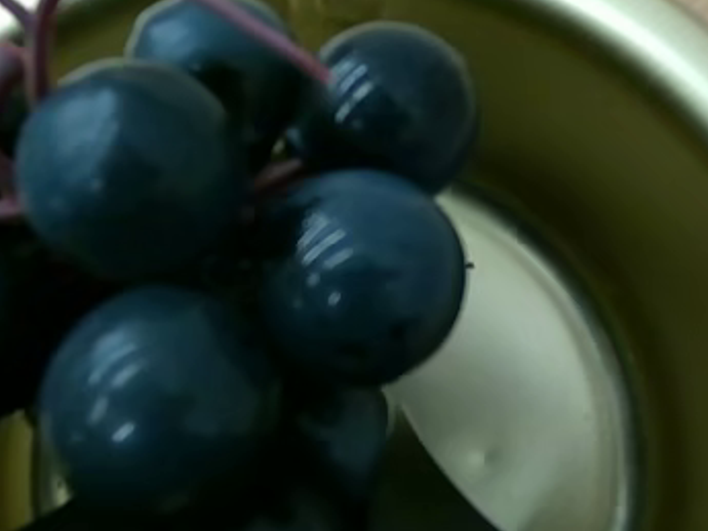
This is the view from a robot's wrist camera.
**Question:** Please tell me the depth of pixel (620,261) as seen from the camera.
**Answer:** 0.140 metres.

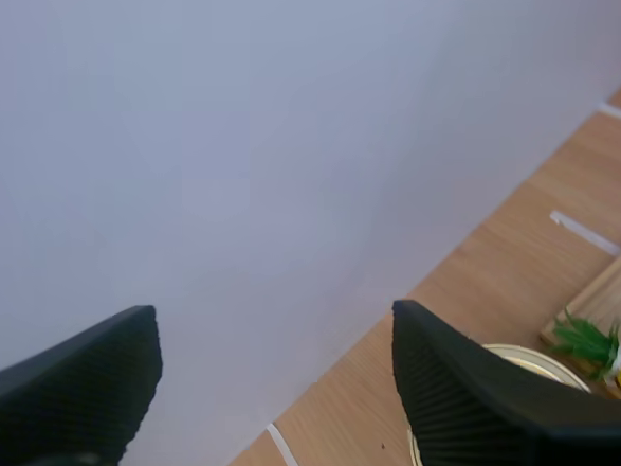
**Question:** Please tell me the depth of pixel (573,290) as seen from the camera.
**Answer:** 0.449 metres.

